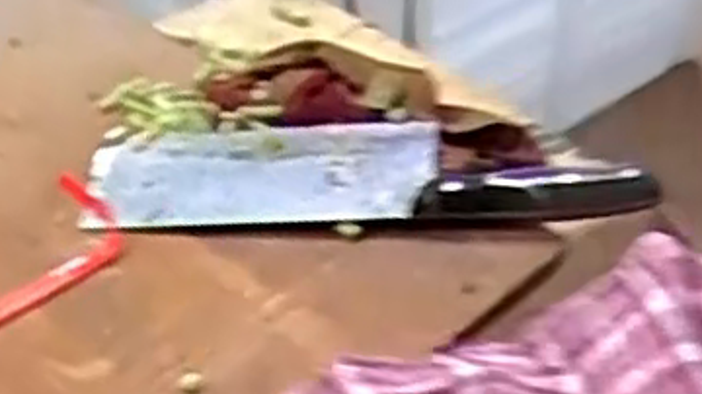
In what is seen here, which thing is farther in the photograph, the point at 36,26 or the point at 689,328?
the point at 36,26

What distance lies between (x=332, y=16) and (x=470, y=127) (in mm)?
178

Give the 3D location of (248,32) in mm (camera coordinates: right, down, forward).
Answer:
(-67, -107, 796)

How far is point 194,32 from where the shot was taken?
79.8 cm

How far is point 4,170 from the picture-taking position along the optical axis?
658 millimetres

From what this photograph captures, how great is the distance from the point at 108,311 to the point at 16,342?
0.04 m

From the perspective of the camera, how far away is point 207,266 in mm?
588

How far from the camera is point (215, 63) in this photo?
754 millimetres

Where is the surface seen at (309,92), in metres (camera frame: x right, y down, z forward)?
(-0.023, -0.057, 0.671)

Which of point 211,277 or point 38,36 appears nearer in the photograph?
point 211,277

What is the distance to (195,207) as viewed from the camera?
624mm

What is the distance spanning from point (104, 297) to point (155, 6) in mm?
614

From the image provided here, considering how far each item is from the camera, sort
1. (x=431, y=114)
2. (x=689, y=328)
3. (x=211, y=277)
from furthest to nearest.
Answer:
(x=431, y=114) > (x=211, y=277) > (x=689, y=328)

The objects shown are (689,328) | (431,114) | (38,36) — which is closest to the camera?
(689,328)

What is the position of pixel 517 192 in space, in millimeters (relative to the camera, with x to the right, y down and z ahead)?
(83, -2, 607)

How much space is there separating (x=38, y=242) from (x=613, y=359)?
429 millimetres

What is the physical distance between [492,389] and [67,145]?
0.49 meters

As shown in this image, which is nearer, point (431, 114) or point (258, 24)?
point (431, 114)

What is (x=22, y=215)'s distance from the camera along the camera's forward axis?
622 mm

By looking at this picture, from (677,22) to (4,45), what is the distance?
1017 millimetres

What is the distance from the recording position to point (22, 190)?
0.64 metres

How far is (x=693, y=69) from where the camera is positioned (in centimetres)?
147.8

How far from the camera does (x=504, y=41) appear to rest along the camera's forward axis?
1270mm
